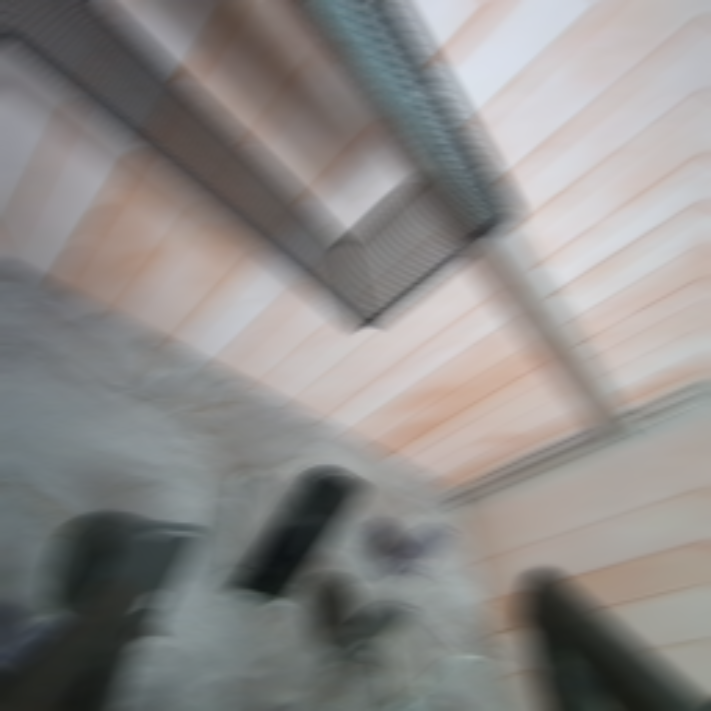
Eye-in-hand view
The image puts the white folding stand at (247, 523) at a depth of 0.452 m.
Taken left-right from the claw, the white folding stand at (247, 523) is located 0.087 m left.
